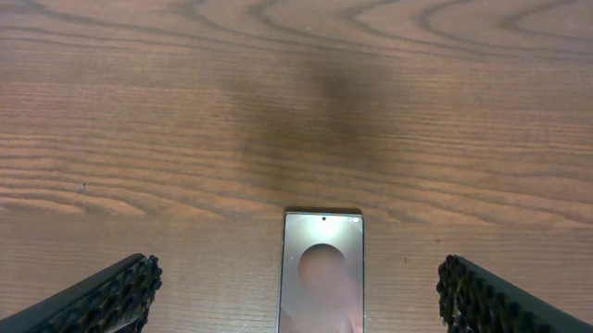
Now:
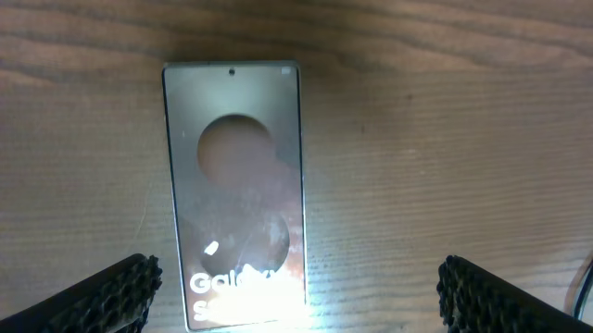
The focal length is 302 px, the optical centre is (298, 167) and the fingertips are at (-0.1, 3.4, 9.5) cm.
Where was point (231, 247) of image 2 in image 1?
out of view
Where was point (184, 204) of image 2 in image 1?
[286, 301]
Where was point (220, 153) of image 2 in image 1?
[312, 268]
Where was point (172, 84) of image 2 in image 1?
[289, 223]
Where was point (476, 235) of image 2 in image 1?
out of view
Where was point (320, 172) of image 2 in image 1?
[376, 288]
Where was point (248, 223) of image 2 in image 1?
[325, 319]
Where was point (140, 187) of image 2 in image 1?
[258, 285]
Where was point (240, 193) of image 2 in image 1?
[322, 297]
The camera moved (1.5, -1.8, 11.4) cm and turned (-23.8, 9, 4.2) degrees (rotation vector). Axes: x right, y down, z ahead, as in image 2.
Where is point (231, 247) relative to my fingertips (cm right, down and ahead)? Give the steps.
Same point in image 1: out of view, so can't triangulate
Estimated depth ≈ 17.9 cm
Right of the camera = (x − centre x) × depth / focal length = (231 − 298) × 17.9 / 302 = -4.0 cm
Down from the camera = (y − centre y) × depth / focal length = (247 − 167) × 17.9 / 302 = 4.7 cm
Offset = (right, down, depth) − fingertips = (-4.0, 4.7, 17.9) − (-0.1, 3.4, 9.5) = (-3.9, 1.3, 8.4) cm
Between the fingers? no
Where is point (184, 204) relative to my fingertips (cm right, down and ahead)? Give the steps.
Same point in image 1: (286, 301)
Lens distortion: small
With the camera's turn undone = (286, 301) rotated by (23.8, -9, -4.2) degrees = (245, 171)
Parallax in x = 245 − 184 = 61 px
Pixels from centre = 245 − 298 = -53 px
Depth = (focal length × move right − pixels from centre × move ahead) / parallax = (302 × 1.5 − (-53) × 11.4) / 61 = (453 − (-604.2)) / 61 = 1057.2 / 61 = 17.3 cm
Right of the camera = (x − centre x) × depth / focal length = (184 − 298) × 17.3 / 302 = -6.5 cm
Down from the camera = (y − centre y) × depth / focal length = (204 − 167) × 17.3 / 302 = 2.1 cm
Offset = (right, down, depth) − fingertips = (-6.5, 2.1, 17.3) − (-0.1, 3.4, 9.5) = (-6.4, -1.3, 7.8) cm
Between the fingers? no
